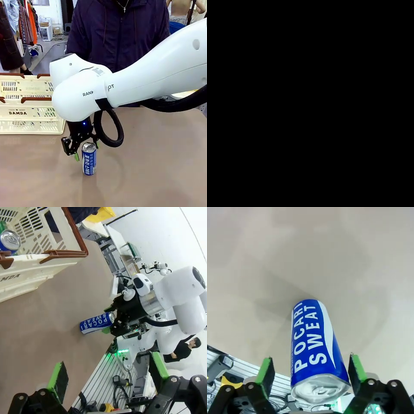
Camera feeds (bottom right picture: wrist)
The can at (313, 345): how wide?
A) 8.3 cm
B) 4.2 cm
B
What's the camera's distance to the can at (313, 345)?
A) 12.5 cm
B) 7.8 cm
A
